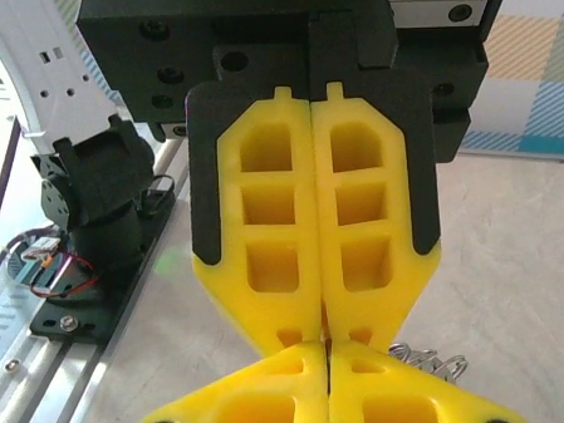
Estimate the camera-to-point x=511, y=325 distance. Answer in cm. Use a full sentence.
The distance from the camera to point x=511, y=325 is 43.4 centimetres.
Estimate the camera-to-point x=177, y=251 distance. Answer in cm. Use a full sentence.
The distance from the camera to point x=177, y=251 is 51.5 centimetres.
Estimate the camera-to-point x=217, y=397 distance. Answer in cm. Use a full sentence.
The distance from the camera to point x=217, y=397 is 7.3 centimetres.
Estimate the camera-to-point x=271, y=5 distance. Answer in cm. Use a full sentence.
The distance from the camera to point x=271, y=5 is 11.1 centimetres.
